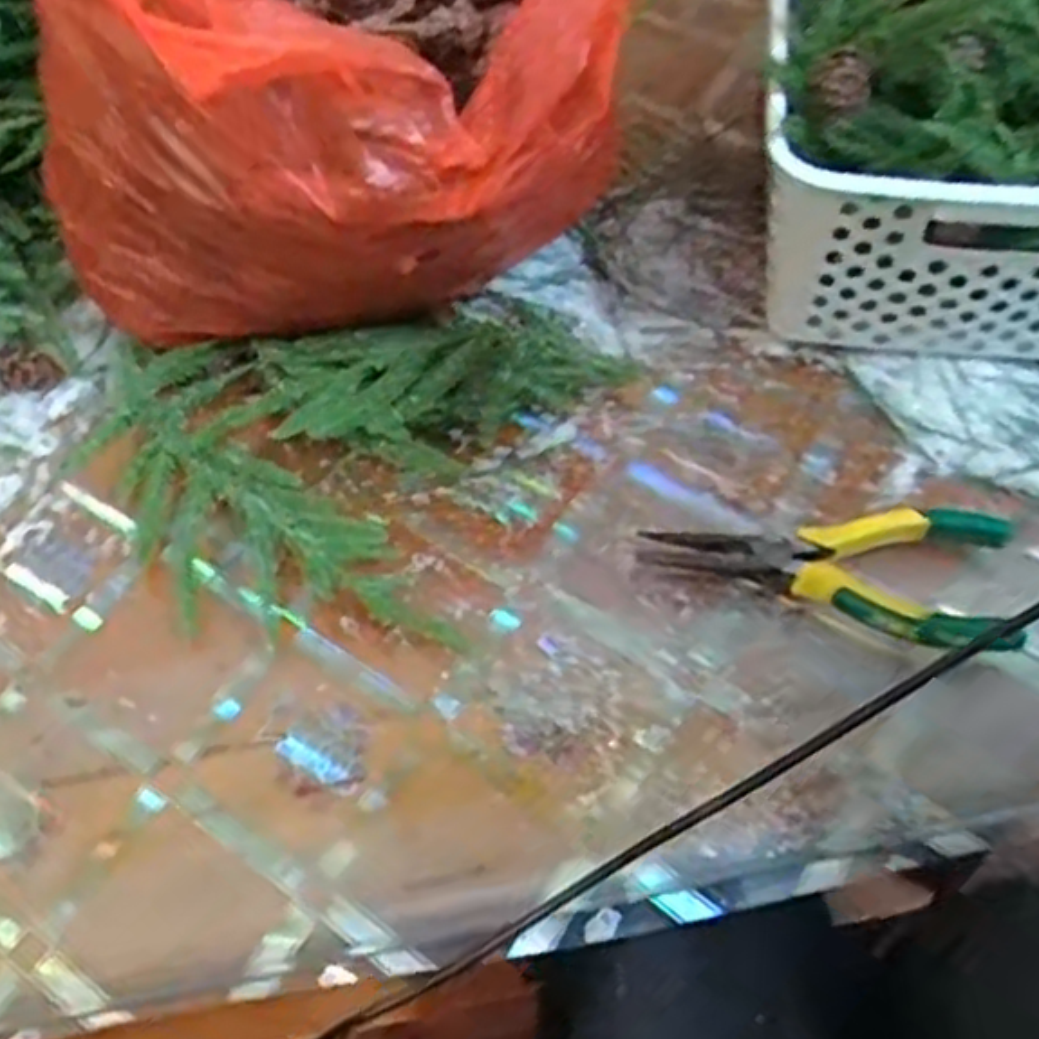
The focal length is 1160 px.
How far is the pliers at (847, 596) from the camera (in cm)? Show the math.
Opposite edges: (639, 540), (1009, 540)
Actual size parallel to the image plane ≈ 16.4 cm
Size in pixels = 1009 - 639 = 370 px
Distance = focal length * actual size / size in pixels = 1160 * 16.4 / 370 = 51.4 cm
